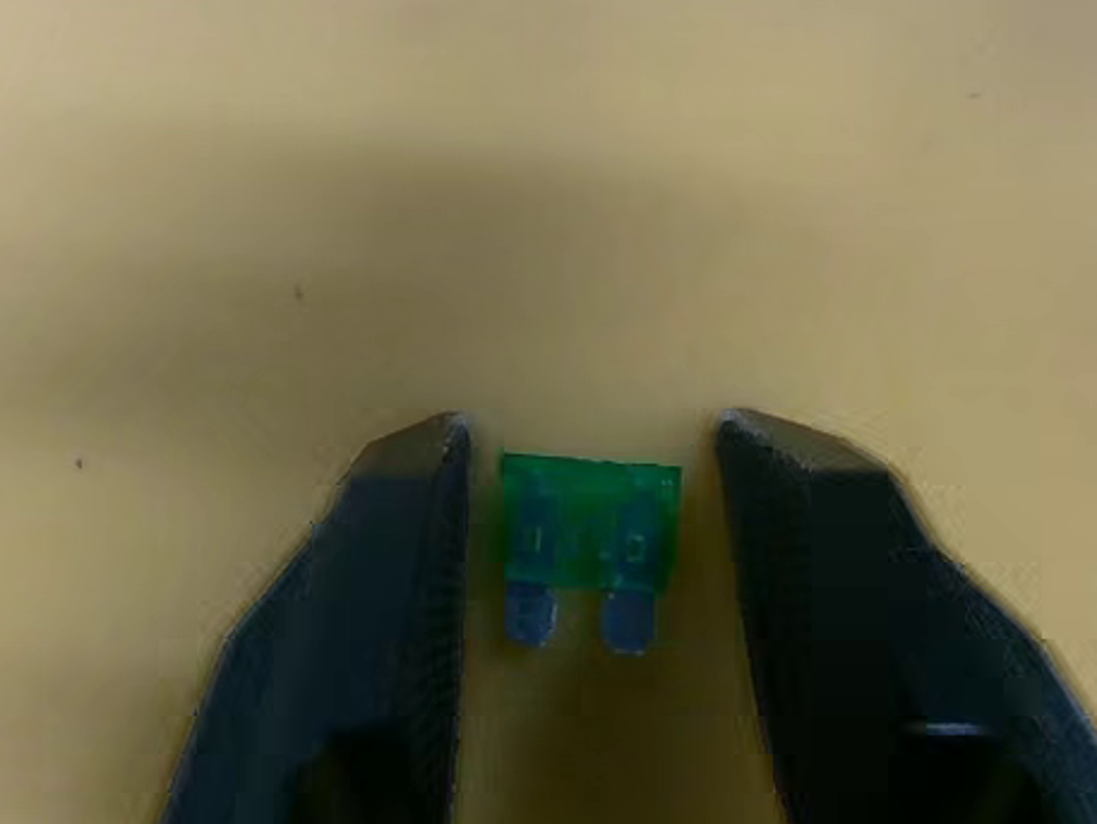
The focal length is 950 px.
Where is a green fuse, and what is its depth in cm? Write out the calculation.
Position in the image: (589, 510)
Endpoints: (500, 546), (672, 562)
Span in pixels = sqrt((672 - 500)^2 + (562 - 546)^2) = 173 px
Real span: about 1.6 cm
Depth = focal length * real span / span in pixels = 950 * 1.6 / 173 = 8.8 cm
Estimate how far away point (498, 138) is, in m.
0.116
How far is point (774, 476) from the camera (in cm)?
8.0
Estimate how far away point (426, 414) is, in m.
0.101
